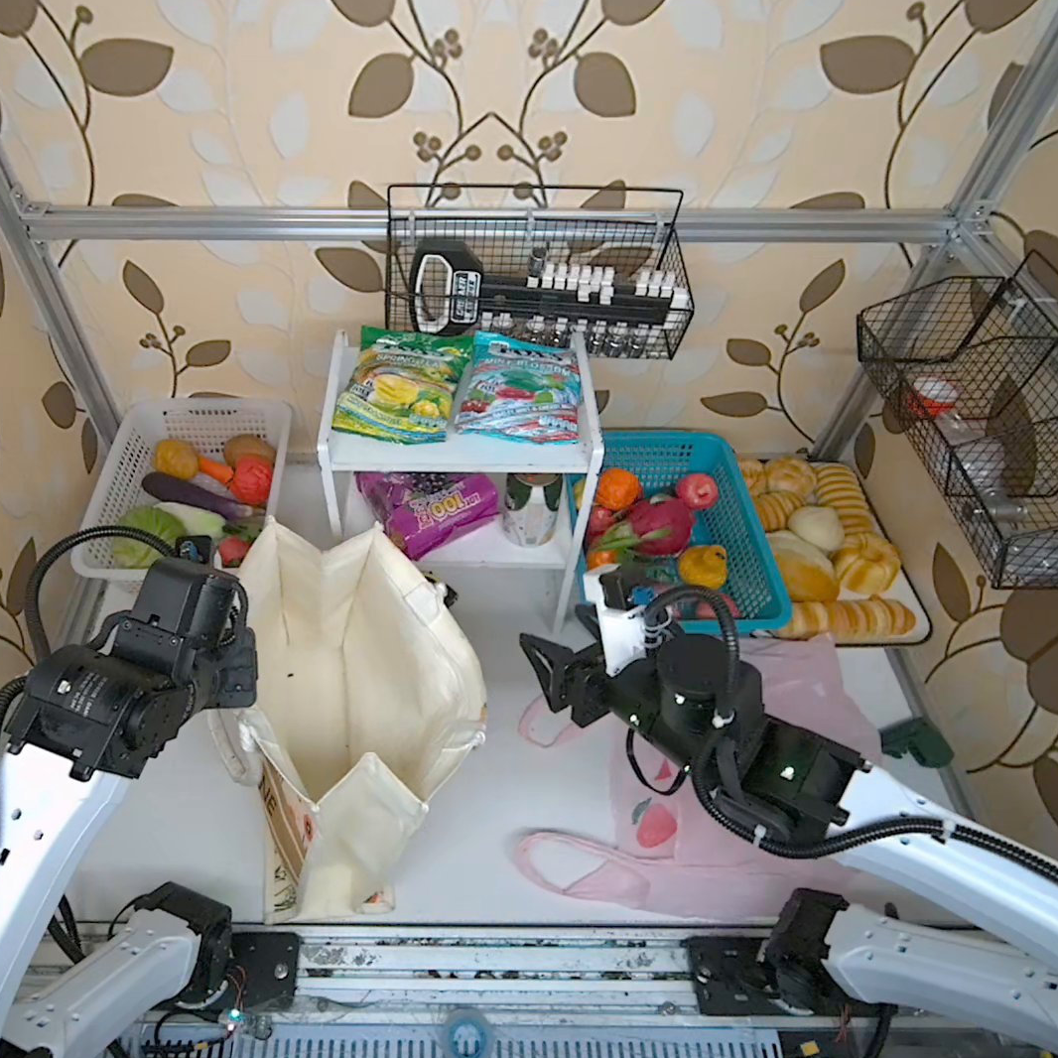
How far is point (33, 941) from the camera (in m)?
0.418
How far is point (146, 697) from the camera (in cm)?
45.3
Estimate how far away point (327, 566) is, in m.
0.763
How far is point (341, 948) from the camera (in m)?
0.772
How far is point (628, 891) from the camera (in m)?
0.798
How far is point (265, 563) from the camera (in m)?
0.748
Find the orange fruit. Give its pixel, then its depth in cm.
(618, 487), 104.8 cm
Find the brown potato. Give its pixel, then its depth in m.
(174, 458), 1.140 m
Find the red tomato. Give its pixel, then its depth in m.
(252, 480), 1.091 m
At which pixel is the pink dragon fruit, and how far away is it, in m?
(663, 527), 1.028 m
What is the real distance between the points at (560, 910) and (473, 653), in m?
0.316
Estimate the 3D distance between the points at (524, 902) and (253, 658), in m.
0.431
